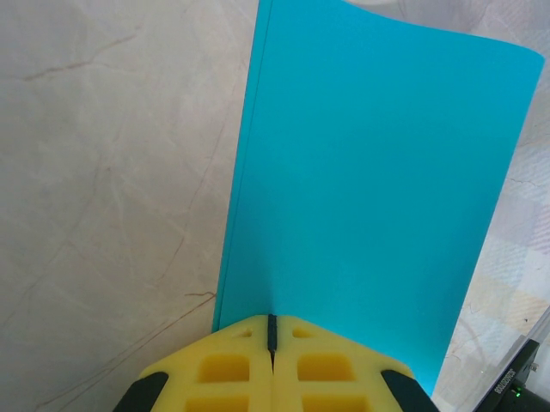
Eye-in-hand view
Prompt: does pixel (248, 370) sit closer to the lens than the paper @ (369, 172) does
(A) No
(B) Yes
Response: B

Prompt: What depth would a depth sensor at the camera report for pixel (87, 155)?
(A) 5 cm
(B) 10 cm
Response: A

Prompt: Looking at this photo, what's the depth of pixel (380, 241)?
(A) 11 cm
(B) 22 cm
Response: A

